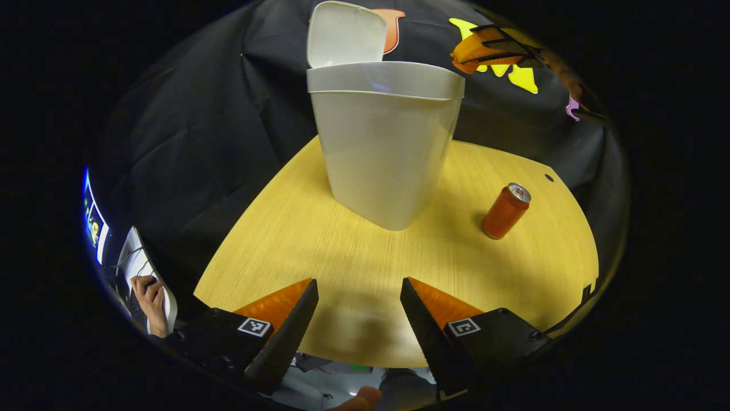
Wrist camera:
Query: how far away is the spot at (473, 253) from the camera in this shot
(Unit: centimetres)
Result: 26.7 centimetres
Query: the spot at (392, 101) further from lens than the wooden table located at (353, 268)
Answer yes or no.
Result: No
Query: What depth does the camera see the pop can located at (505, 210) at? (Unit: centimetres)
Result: 23.6 centimetres
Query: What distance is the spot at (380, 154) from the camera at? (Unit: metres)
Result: 0.208 metres
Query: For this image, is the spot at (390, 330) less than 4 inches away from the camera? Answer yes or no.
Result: No
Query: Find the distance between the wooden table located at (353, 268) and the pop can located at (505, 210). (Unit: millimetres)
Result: 269 millimetres
